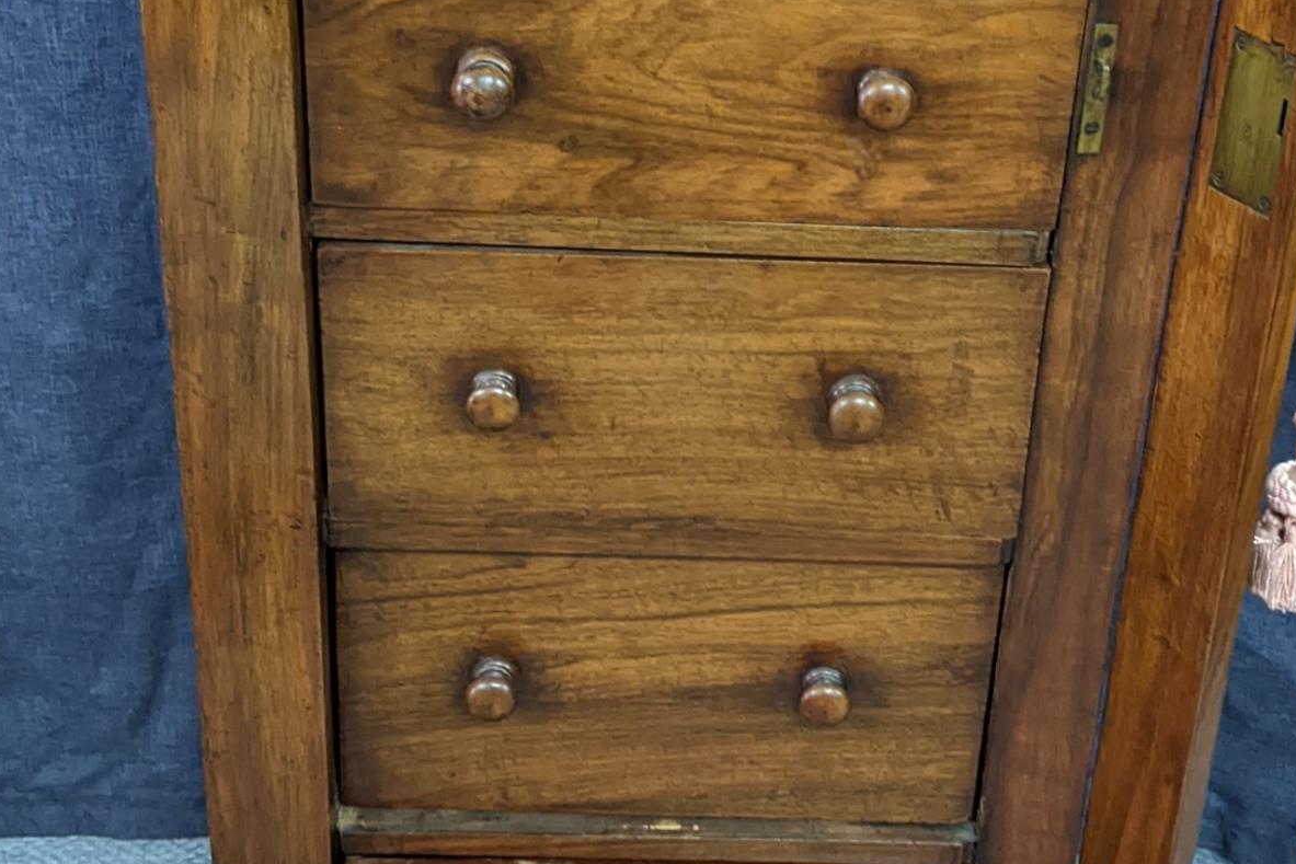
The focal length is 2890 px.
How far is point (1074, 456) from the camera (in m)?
1.41
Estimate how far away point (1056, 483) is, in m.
1.42
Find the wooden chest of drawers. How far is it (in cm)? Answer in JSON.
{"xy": [734, 156], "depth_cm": 133.4}
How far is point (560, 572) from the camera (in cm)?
143.0
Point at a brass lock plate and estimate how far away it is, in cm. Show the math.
Pixel: (1252, 121)
Edge pixels: (1245, 203), (1258, 35)
Apparent size = sqrt((1258 - 1245)^2 + (203 - 35)^2) = 169 px
Actual size ≈ 7.6 cm
Distance from the camera = focal length * actual size / apparent size = 2890 * 7.6 / 169 = 130.0 cm
